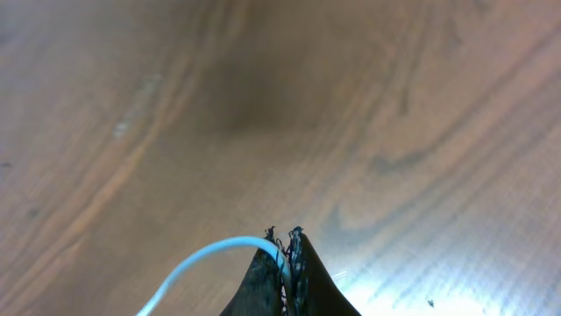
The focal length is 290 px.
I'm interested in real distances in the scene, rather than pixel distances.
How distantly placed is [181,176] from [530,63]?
1.066 ft

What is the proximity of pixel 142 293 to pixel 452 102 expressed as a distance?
1.122 feet

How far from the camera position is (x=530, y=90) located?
230 mm

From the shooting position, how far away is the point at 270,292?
6.1 centimetres

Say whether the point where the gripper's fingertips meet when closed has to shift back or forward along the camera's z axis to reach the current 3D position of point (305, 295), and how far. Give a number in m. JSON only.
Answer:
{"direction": "back", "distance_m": 0.036}

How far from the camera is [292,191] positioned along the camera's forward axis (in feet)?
0.86

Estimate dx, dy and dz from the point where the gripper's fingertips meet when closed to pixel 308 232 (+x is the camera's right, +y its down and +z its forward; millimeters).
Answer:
(27, 33, 162)

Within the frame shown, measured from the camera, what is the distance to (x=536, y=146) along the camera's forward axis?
22.6 cm

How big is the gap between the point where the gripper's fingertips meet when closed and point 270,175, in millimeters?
174

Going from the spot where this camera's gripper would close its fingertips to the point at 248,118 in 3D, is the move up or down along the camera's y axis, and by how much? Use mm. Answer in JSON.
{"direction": "up", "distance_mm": 72}

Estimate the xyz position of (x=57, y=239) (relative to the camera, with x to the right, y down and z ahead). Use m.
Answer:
(-0.241, 0.090, 0.308)

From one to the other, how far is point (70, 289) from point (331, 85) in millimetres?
342

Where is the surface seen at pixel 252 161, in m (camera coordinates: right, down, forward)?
(-0.025, 0.005, 0.272)

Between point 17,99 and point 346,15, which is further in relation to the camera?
point 17,99

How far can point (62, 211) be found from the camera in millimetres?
310

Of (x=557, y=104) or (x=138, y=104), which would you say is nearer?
(x=557, y=104)

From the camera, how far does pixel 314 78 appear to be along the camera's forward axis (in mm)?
267

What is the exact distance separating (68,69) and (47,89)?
0.116ft

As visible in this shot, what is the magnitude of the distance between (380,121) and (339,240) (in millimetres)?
112

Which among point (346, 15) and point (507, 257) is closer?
point (507, 257)

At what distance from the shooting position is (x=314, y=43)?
0.27 m

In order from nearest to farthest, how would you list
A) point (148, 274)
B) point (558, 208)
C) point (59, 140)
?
point (558, 208), point (148, 274), point (59, 140)

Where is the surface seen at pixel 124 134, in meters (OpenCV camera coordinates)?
(-0.164, -0.024, 0.303)

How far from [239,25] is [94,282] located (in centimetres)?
30.6

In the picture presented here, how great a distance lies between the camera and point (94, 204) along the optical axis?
0.992 ft

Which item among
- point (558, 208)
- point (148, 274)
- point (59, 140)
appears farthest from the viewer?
point (59, 140)

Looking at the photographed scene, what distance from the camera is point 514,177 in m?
0.23
